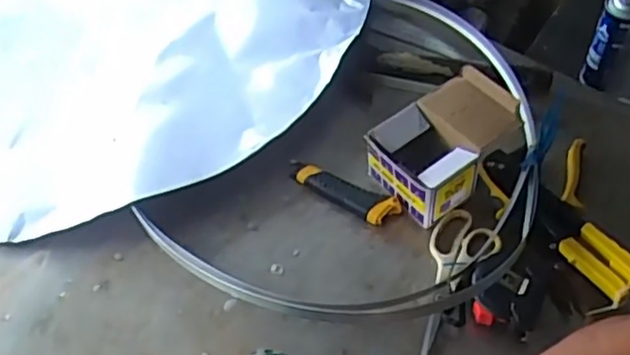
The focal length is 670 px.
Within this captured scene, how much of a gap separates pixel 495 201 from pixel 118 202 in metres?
0.463

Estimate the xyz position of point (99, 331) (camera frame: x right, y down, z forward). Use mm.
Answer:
(-235, 167, 736)

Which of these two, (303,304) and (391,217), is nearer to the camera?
(303,304)

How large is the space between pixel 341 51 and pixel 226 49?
0.564 ft

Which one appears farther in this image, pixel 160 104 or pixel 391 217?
pixel 160 104

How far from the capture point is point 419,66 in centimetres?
95.2

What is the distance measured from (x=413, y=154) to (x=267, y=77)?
0.261 m

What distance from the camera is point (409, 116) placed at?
0.819 metres

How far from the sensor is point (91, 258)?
80.2cm

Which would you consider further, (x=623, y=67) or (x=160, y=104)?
(x=623, y=67)

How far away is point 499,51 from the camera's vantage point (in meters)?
0.932

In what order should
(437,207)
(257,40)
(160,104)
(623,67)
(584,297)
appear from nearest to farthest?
1. (584,297)
2. (437,207)
3. (160,104)
4. (257,40)
5. (623,67)

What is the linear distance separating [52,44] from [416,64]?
0.584 metres

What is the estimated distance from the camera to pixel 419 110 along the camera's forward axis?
2.686ft

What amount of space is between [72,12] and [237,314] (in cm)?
64.5

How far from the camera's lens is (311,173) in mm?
851

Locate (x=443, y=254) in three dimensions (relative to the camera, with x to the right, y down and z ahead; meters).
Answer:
(0.147, 0.088, 0.763)

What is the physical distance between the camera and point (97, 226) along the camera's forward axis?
0.810m

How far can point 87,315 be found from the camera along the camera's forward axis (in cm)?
75.1

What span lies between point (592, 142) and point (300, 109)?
37.8 cm

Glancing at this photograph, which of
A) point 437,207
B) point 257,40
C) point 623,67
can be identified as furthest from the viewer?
point 623,67

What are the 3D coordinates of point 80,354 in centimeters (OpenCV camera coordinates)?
(-25.0, 18.9, 72.2)

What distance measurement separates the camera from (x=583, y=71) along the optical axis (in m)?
1.186
